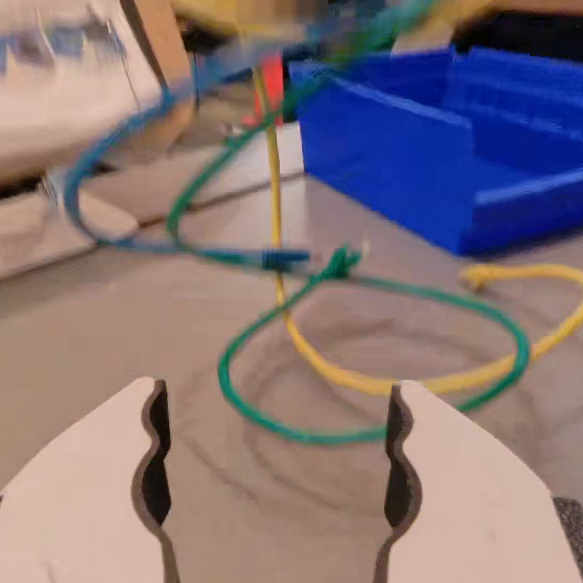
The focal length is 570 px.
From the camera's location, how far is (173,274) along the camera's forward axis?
0.492 metres

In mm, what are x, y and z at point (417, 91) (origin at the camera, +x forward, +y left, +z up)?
(736, -143, 214)

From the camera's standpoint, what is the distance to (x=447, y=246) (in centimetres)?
49.5

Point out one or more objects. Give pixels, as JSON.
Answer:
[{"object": "blue bin", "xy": [485, 150]}]

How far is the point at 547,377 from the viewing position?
34.6 centimetres

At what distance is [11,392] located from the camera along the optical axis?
0.347 meters

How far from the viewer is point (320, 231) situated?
22.06 inches

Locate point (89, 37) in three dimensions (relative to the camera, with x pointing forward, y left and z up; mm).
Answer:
(487, 153, 179)

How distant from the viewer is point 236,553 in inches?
9.19

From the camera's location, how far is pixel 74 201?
623 millimetres

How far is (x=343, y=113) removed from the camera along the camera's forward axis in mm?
579
